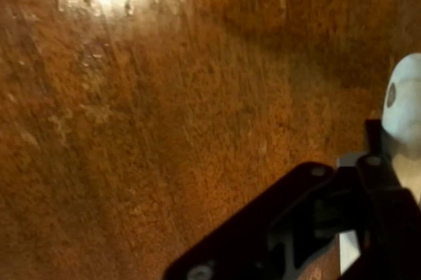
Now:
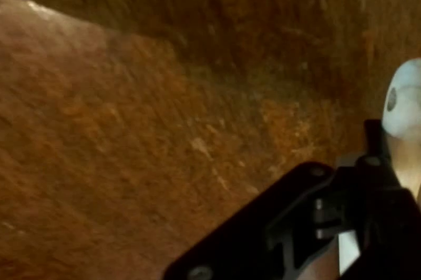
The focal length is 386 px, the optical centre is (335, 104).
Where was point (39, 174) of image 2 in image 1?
out of view
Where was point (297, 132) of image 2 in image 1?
[86, 84]
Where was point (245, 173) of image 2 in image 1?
[18, 113]
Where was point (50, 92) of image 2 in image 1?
out of view
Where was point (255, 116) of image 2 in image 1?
[27, 42]
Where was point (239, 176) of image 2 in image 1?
[11, 113]
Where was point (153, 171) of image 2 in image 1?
out of view
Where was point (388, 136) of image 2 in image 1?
on the gripper
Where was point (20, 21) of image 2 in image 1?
out of view
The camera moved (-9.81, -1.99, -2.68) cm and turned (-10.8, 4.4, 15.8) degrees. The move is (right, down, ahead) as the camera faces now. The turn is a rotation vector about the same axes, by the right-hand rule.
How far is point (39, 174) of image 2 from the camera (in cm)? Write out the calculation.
Same point in image 1: out of view, so can't triangulate
Depth by eye ≈ 13.2 cm
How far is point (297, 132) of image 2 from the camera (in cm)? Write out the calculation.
Same point in image 1: (86, 84)
Lens distortion: small
With the camera's turn undone = (86, 84) rotated by (10.8, -4.4, -15.8) degrees = (33, 86)
Disparity in x = 33 - 297 = -264 px
Pixels from centre = 33 - 335 = -302 px
Depth = (focal length × move right - pixels from centre × move ahead) / disparity = (386 × (-9.81) - (-302) × (-2.68)) / (-264) = (-3786.66 - 809.36) / (-264) = -4596.02 / (-264) = 17.4 cm
